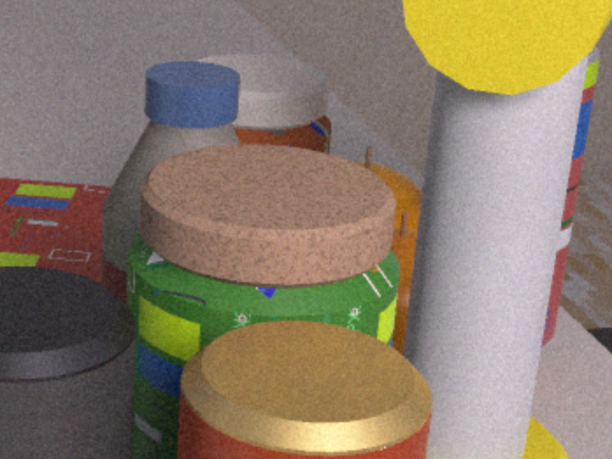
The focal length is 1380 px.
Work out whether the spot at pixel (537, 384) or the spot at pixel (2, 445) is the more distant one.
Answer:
The spot at pixel (537, 384).
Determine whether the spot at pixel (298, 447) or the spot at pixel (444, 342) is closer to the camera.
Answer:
The spot at pixel (298, 447).
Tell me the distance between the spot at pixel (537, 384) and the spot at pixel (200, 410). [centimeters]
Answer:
About 32.3 cm.
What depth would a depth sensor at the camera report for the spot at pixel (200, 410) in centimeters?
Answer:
About 28.0 cm.
